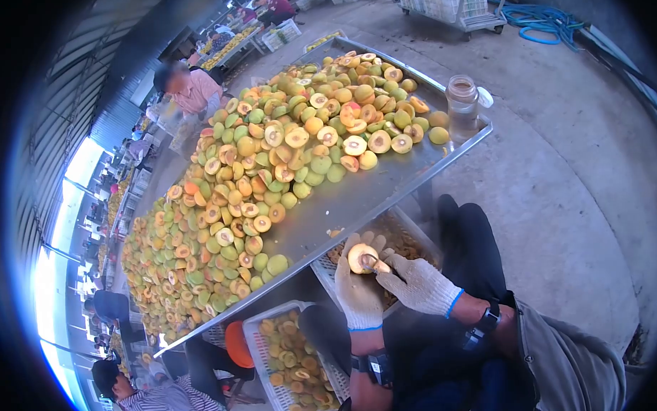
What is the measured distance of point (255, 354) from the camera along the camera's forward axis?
77.3cm

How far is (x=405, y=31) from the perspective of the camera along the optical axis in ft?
5.062

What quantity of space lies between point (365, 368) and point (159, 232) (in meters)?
0.971

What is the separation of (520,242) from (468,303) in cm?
74.6

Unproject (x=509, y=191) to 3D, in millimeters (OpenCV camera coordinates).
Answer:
(853, -74, 786)

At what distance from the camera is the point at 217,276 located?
2.287 feet

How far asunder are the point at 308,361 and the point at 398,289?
0.653 m

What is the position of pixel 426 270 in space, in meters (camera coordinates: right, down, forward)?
(0.157, 0.106, 0.319)

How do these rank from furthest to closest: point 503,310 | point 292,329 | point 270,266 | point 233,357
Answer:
point 233,357 > point 292,329 > point 270,266 > point 503,310

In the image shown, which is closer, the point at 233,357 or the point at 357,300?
the point at 357,300

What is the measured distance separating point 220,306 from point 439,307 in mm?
723

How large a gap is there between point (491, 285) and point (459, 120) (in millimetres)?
403

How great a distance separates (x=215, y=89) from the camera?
1.322 m

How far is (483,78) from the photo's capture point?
103.1cm

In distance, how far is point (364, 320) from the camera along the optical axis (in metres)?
0.346

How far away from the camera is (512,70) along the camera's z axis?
92.7 cm

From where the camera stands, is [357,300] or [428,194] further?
[428,194]

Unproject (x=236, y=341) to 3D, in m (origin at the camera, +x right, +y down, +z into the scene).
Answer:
(-0.552, 0.765, 1.009)

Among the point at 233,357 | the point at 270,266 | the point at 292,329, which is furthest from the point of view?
the point at 233,357

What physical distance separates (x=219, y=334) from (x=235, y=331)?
0.176m

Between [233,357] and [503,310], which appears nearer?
[503,310]

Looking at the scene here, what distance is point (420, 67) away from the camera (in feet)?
4.303

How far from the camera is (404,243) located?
0.839 meters
